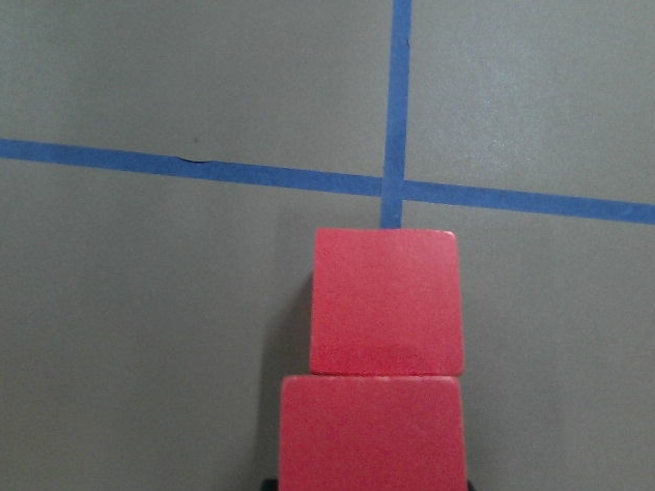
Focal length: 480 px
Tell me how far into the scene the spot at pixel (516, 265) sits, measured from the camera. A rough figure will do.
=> 22 centimeters.
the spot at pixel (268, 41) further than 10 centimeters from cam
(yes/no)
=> Yes.
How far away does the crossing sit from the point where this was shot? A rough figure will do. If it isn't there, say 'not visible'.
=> 23 centimeters.
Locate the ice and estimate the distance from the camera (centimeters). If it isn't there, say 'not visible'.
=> not visible
